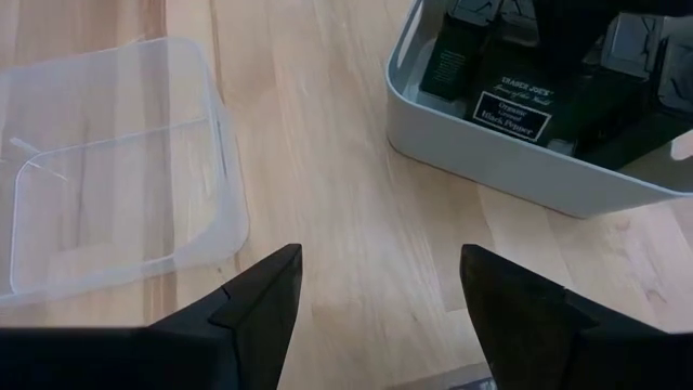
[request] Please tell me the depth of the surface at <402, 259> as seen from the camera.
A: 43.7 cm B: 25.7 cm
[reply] B
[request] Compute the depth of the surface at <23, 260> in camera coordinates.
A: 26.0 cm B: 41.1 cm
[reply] A
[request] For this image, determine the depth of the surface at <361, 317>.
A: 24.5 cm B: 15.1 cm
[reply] A
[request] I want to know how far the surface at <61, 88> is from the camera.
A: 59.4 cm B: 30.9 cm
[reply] B
